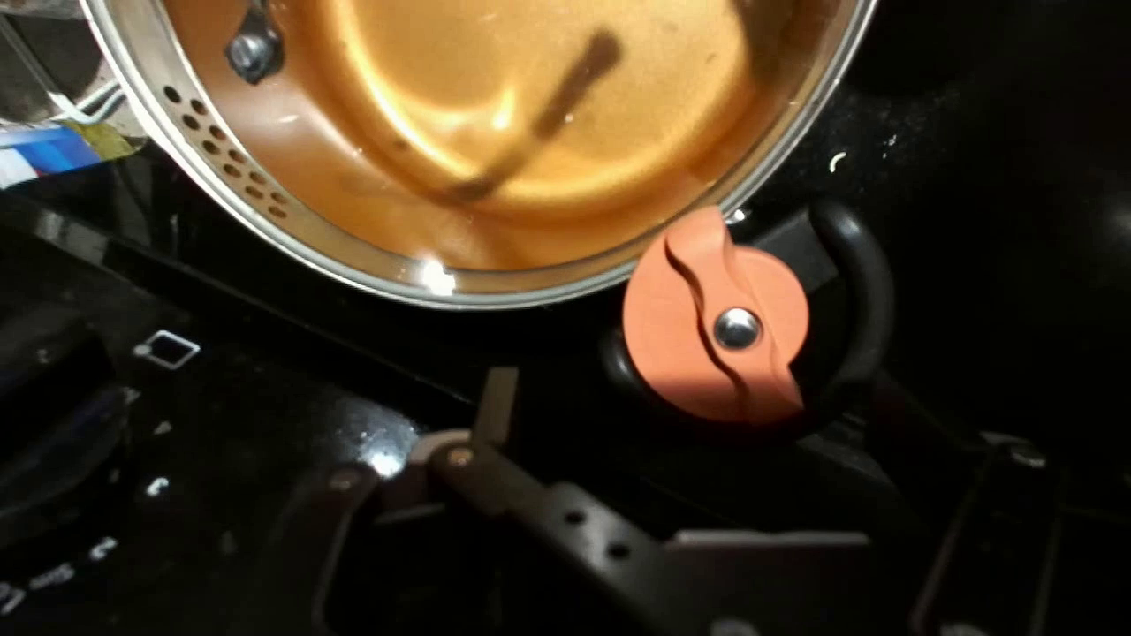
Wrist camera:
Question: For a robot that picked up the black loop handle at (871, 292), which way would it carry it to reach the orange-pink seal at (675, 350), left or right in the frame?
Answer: left

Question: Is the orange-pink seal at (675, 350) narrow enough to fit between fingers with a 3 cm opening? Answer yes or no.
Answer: no

